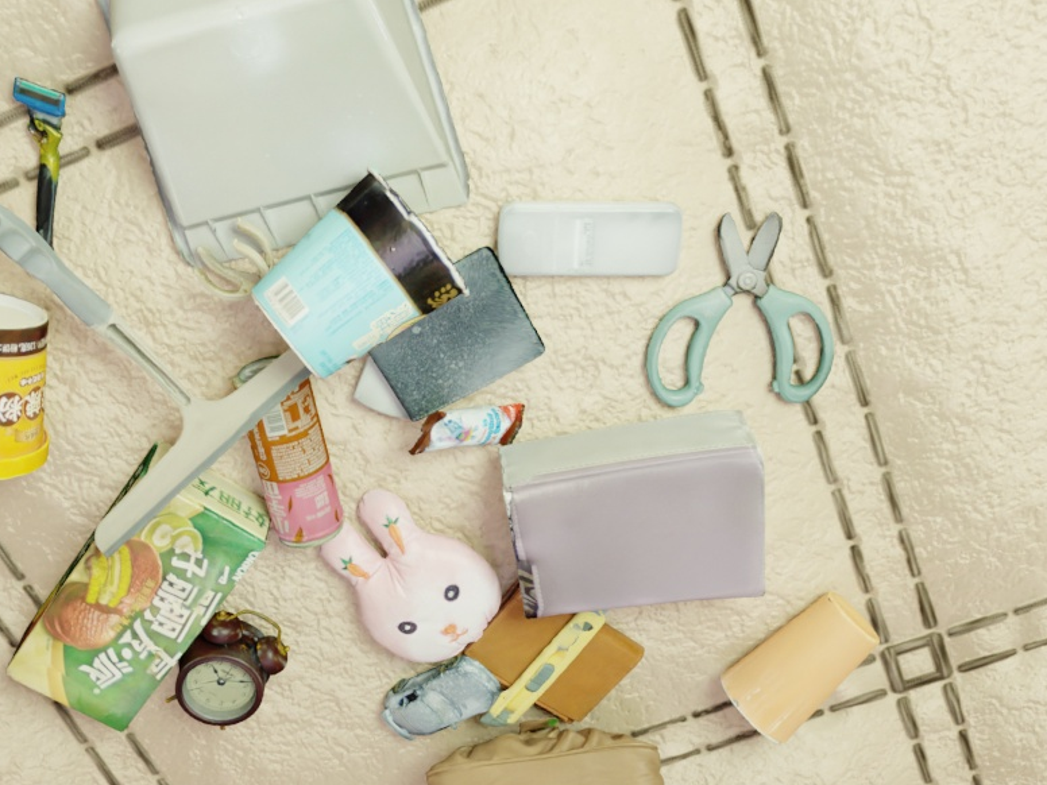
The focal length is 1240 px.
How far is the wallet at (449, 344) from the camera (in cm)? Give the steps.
Edges: (355, 398), (522, 304)
True span parallel to the image plane ≈ 14.3 cm
Span in the image = sqrt((522 - 355)^2 + (398 - 304)^2) = 192 px
Depth = focal length * true span / span in the image = 1240 * 14.3 / 192 = 92.4 cm
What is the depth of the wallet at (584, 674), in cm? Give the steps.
Edges: (503, 598), (629, 673)
True span parallel to the image plane ≈ 12.7 cm
Span in the image = sqrt((629 - 503)^2 + (673 - 598)^2) = 147 px
Depth = focal length * true span / span in the image = 1240 * 12.7 / 147 = 107.1 cm
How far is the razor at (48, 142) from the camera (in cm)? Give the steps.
Edges: (24, 78), (52, 243)
True span parallel to the image plane ≈ 11.9 cm
Span in the image = sqrt((52 - 24)^2 + (243 - 78)^2) = 167 px
Depth = focal length * true span / span in the image = 1240 * 11.9 / 167 = 88.4 cm
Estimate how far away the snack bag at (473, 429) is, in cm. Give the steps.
Edges: (421, 433), (522, 422)
True span parallel to the image plane ≈ 7.9 cm
Span in the image = sqrt((522 - 421)^2 + (433 - 422)^2) = 102 px
Depth = focal length * true span / span in the image = 1240 * 7.9 / 102 = 96.0 cm
